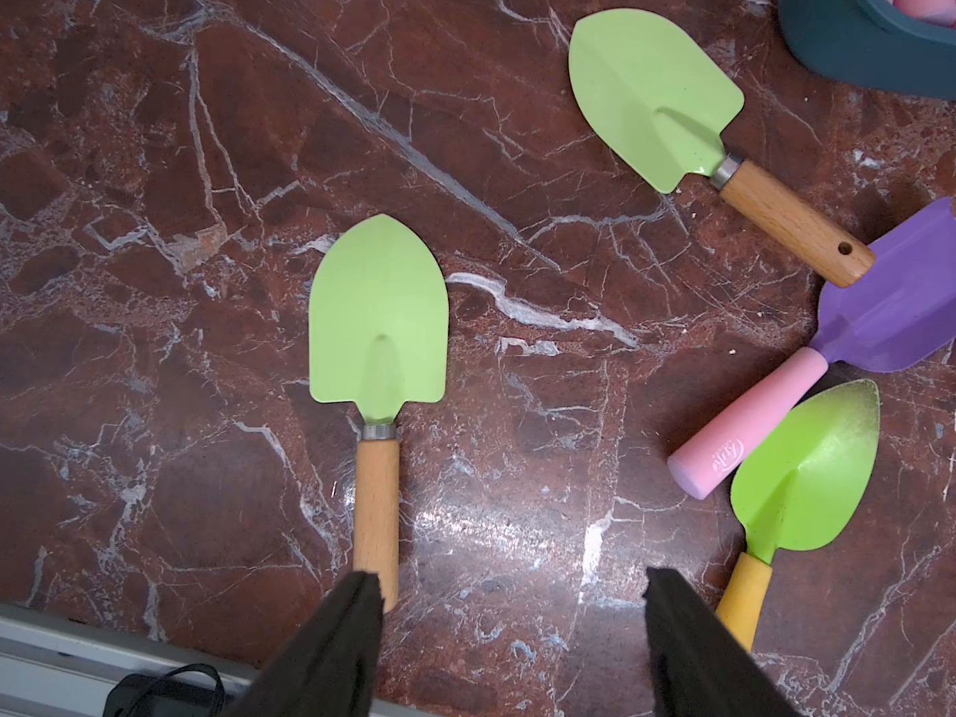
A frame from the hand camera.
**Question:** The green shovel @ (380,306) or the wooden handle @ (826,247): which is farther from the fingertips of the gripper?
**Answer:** wooden handle

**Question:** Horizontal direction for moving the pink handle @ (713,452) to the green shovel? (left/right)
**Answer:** left

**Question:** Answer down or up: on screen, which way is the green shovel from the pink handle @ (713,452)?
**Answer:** up

